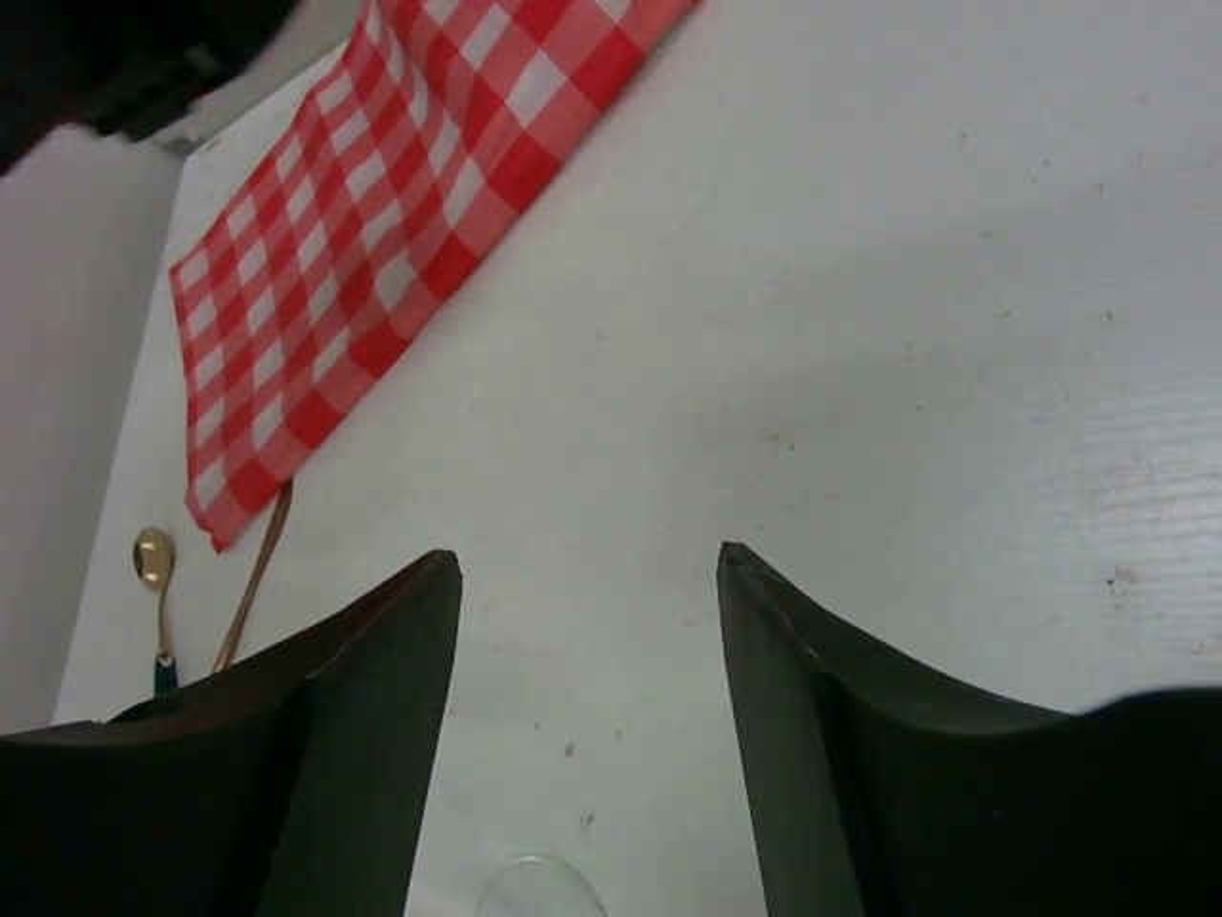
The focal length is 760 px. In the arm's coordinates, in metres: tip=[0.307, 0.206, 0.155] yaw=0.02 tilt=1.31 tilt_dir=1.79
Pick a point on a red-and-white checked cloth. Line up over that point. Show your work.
Red-and-white checked cloth: pixel (455, 104)
Spot straight below the gripper: (840, 638)
Offset right in the image ≈ -0.168 m
Offset up in the image ≈ 0.303 m
Image right, in the arm's axes = (cos(yaw), sin(yaw)) = (cos(0.02), sin(0.02)) = (1.000, 0.020)
Image up, in the arm's axes = (-sin(yaw), cos(yaw)) = (-0.020, 1.000)
Move = offset right × image right + offset up × image up = -0.168 × (1.000, 0.020) + 0.303 × (-0.020, 1.000) = (-0.174, 0.300) m
Goal = tip + move = (0.307, 0.206) + (-0.174, 0.300) = (0.133, 0.506) m
Distance to move = √((-0.174)² + 0.300²) = 0.347 m
Lined up already (within 0.02 m)? 0.347 ≥ 0.02, so no
